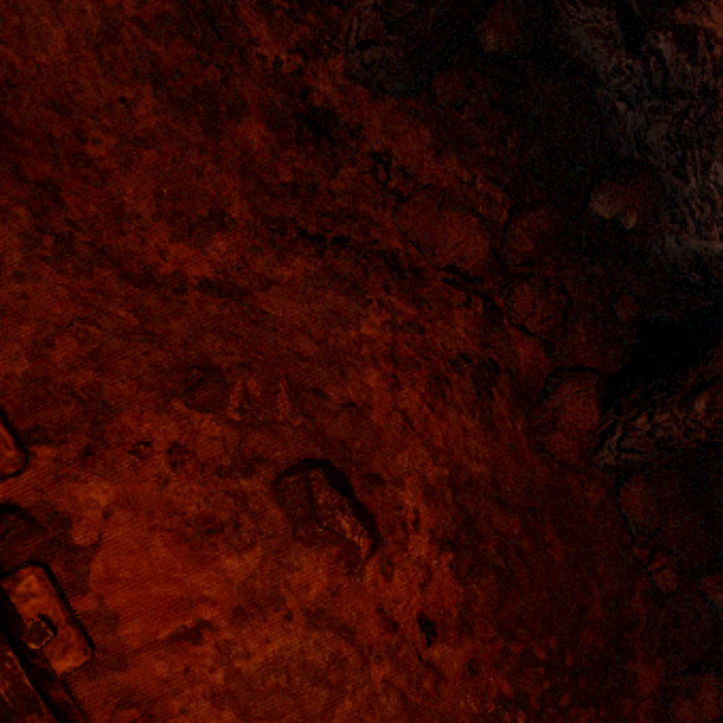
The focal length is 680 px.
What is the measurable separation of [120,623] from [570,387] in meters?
1.52

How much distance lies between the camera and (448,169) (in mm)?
2513

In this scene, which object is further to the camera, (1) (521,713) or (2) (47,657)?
(1) (521,713)

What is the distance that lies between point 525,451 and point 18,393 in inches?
58.3

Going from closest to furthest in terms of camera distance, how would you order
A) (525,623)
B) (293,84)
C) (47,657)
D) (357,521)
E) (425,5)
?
1. (47,657)
2. (357,521)
3. (525,623)
4. (425,5)
5. (293,84)

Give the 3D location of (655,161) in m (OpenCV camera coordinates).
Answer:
(1.20, -0.81, 2.66)

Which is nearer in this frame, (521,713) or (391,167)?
(521,713)

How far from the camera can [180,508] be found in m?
1.75

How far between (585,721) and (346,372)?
50.9 inches

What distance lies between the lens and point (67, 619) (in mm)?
1544

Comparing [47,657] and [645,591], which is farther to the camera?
[645,591]

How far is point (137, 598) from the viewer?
1642mm

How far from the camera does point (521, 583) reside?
203 cm

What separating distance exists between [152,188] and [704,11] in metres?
1.98

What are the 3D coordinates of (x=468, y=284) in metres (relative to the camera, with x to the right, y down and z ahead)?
(0.38, -0.26, 2.36)

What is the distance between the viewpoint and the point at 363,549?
1822 mm

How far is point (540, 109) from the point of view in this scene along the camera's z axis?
270 centimetres

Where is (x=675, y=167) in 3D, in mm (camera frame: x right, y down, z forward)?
(1244, -765, 2580)

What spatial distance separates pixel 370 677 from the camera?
1.74 metres

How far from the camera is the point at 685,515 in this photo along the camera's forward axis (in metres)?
2.49

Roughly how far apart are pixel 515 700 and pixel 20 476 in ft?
4.66

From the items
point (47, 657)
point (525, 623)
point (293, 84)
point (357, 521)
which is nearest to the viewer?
point (47, 657)

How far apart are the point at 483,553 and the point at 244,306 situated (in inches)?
40.1
